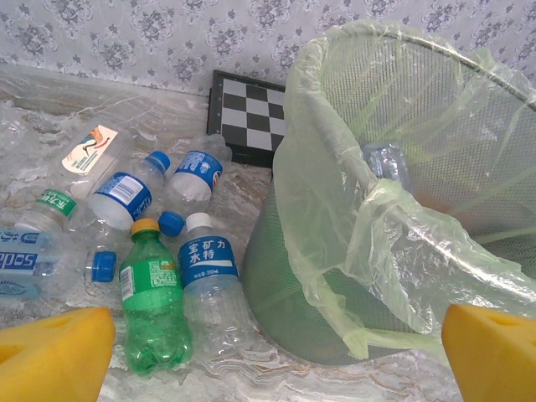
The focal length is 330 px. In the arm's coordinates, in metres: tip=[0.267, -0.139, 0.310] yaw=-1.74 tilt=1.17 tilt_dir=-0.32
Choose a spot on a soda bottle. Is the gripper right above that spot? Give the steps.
Soda bottle: at (159, 337)
Where the gripper would land: below the picture
Error right in the picture ~ -0.031 m
Error up in the picture ~ 0.063 m
Picture right, in the arm's axes = (cos(yaw), sin(yaw)) = (cos(-1.74), sin(-1.74)) = (-0.168, -0.986)
Picture up, in the arm's axes = (-sin(yaw), cos(yaw)) = (0.986, -0.168)
Move = error right * picture right + error up * picture up = -0.031 * (-0.168, -0.986) + 0.063 * (0.986, -0.168) = (0.067, 0.020) m
Target = tip + move = (0.267, -0.139) + (0.067, 0.020) = (0.334, -0.119) m
Distance to move = sqrt(0.067**2 + 0.020**2) = 0.070 m
Lined up (within 0.02 m)? 0.070 >= 0.02, so no
